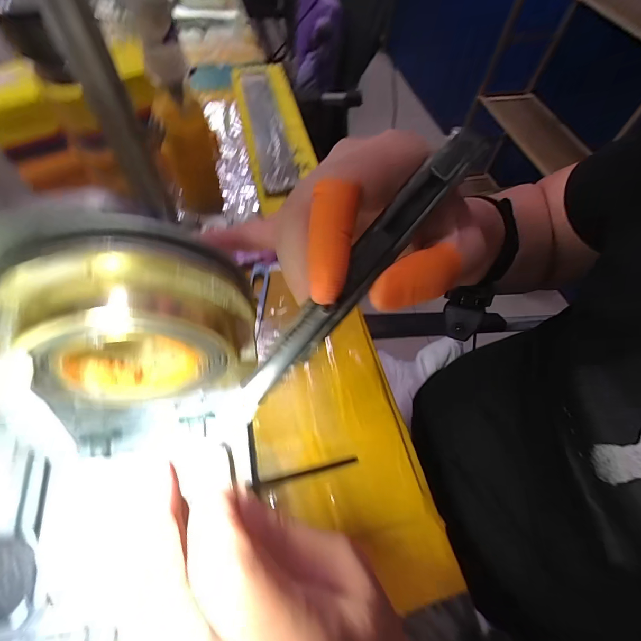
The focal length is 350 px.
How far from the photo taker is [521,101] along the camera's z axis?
140.4 cm

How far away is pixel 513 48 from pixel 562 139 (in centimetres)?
45.7

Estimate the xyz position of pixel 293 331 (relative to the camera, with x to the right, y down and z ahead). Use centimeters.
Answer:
(-1.1, 0.5, 15.1)

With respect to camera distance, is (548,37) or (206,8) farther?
(548,37)

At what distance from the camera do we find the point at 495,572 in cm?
28.7

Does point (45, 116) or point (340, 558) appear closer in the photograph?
point (340, 558)

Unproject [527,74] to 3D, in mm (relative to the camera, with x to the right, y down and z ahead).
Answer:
(780, -925, 1323)

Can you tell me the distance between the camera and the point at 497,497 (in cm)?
31.9

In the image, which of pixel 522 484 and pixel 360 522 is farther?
pixel 522 484

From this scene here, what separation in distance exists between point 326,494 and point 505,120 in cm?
162.9

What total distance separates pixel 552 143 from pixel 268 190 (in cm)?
154.1

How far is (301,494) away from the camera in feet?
0.90

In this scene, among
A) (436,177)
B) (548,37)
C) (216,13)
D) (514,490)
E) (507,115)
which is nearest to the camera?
(436,177)

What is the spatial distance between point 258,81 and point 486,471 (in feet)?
1.97

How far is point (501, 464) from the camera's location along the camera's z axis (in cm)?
33.4

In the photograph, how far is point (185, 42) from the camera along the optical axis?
2.334 ft

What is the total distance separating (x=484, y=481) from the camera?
32.8cm

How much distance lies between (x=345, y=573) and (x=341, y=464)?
0.14 m

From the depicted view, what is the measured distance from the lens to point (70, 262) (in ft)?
0.45

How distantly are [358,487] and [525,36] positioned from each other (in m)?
1.53

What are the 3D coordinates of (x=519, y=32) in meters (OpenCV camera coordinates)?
(0.647, -0.935, 1.141)

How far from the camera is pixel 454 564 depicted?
262 mm

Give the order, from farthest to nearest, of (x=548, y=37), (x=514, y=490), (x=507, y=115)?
1. (x=507, y=115)
2. (x=548, y=37)
3. (x=514, y=490)
